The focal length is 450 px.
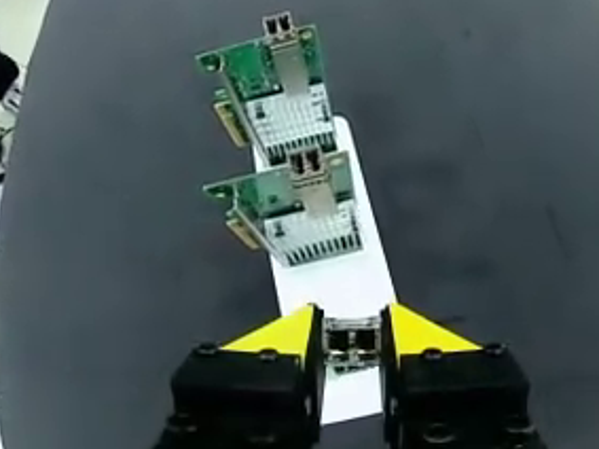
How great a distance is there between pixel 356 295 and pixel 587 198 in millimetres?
194

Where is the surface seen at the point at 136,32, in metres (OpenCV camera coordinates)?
(-0.188, -0.202, 0.441)

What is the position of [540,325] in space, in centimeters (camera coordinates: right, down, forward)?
(16.4, 7.7, 27.7)

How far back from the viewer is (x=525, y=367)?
0.270 m

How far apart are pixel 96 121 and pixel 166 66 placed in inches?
3.54

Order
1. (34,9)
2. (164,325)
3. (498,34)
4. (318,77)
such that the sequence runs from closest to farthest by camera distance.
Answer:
(318,77) → (164,325) → (498,34) → (34,9)

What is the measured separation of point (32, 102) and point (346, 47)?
0.360 m

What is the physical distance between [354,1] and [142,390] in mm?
400

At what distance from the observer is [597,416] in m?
0.246

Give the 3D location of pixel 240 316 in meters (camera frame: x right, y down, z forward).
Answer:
(-0.044, 0.068, 0.322)

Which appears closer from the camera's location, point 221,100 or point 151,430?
point 221,100

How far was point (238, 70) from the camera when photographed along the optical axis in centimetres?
23.2

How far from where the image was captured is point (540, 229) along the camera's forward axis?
298mm

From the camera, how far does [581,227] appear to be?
11.45 inches

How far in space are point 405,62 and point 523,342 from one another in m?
0.253

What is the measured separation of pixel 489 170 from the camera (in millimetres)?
320

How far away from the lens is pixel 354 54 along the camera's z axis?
14.91 inches

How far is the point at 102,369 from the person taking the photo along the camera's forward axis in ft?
1.067

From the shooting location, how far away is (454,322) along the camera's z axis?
291mm

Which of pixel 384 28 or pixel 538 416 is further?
pixel 384 28

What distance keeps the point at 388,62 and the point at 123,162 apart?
0.255m

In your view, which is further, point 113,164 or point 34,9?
point 34,9

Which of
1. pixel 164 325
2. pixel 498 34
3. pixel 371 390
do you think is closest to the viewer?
pixel 371 390
